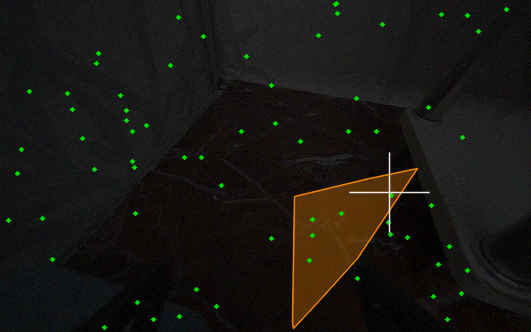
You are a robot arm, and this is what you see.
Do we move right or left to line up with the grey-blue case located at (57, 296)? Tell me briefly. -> From what I can see, left.
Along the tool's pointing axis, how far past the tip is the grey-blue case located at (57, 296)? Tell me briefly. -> 1.3 cm forward.
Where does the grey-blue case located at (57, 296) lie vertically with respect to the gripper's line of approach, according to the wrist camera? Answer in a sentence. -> The grey-blue case located at (57, 296) is 3.8 cm down.
